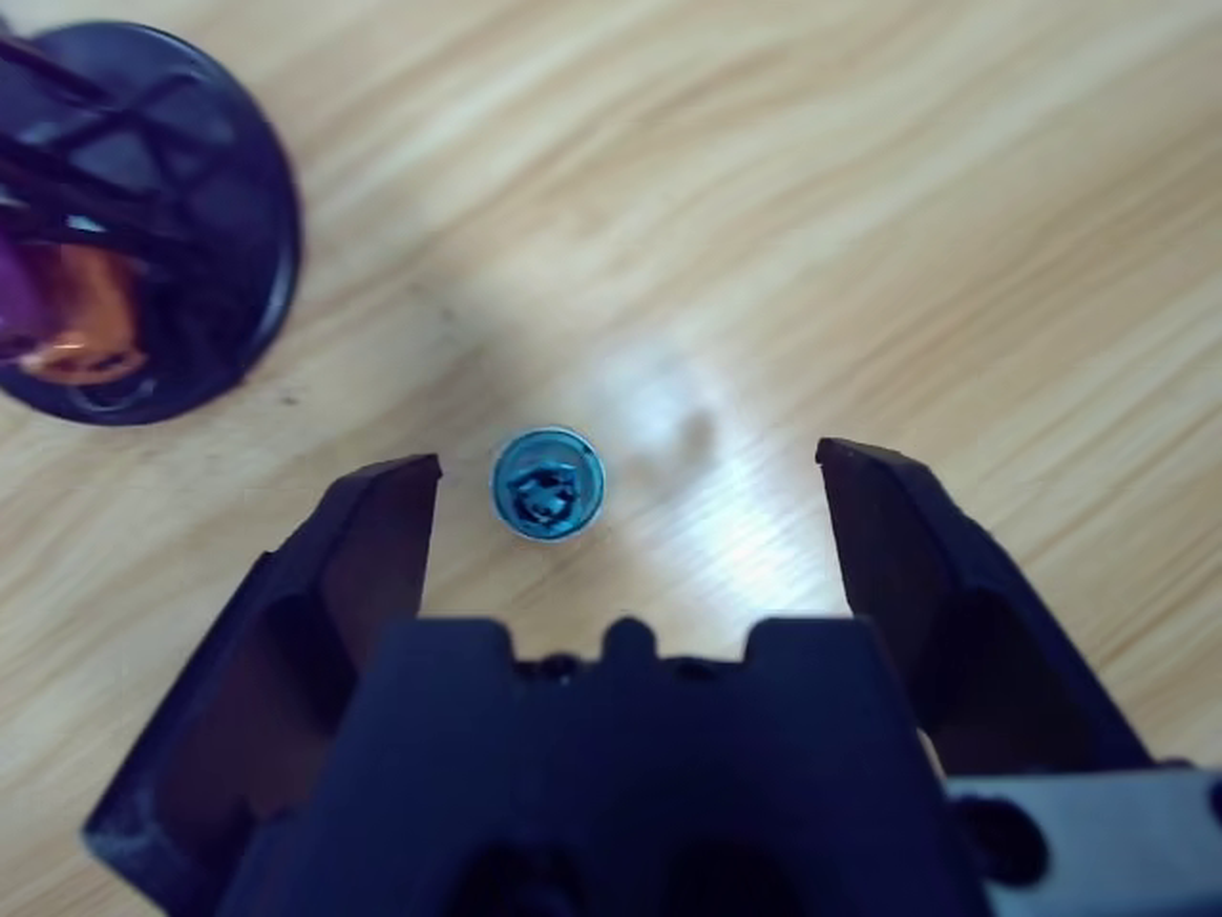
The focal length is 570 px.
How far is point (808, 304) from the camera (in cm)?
17.8
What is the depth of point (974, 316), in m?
0.182
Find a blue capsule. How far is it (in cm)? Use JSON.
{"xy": [545, 482], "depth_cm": 16.0}
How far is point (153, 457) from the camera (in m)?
0.171
